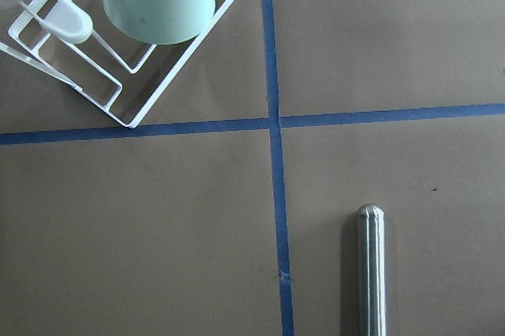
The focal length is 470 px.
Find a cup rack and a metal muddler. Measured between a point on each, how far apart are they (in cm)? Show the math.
Cup rack: pixel (125, 90), depth ≈ 40.6 cm
Metal muddler: pixel (374, 324), depth ≈ 38.8 cm
Difference across the image ≈ 28.7 cm
Depth difference = 40.6 - 38.8 = 1.8 cm
Total distance = √(difference across the image² + depth difference²) = √(28.7² + 1.8²) = 28.8 cm
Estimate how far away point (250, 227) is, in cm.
40.7
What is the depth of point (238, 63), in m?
0.410
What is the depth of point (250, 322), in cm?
40.5
